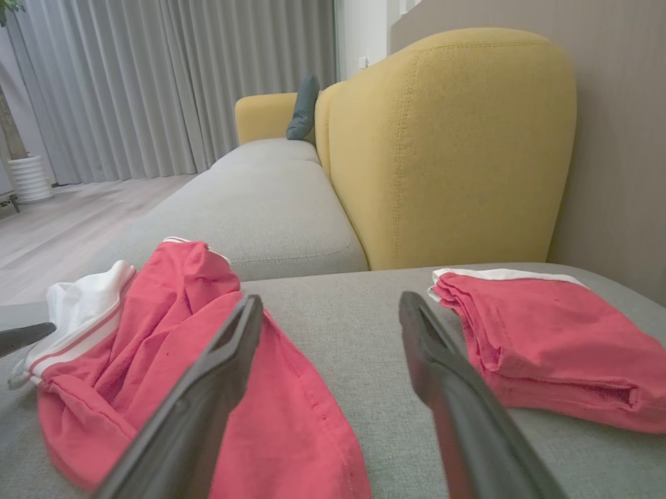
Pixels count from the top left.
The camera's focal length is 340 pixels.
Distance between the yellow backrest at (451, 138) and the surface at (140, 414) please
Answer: Looks like 506 millimeters.
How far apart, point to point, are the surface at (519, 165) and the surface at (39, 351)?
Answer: Straight line: 626 millimeters.
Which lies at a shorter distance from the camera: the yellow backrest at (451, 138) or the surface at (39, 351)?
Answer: Should be the surface at (39, 351).
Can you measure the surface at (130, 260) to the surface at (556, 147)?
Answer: I get 747 millimeters.
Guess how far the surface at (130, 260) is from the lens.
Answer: Estimated at 627 millimeters.
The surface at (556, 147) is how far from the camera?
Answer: The surface at (556, 147) sits about 536 millimeters away.
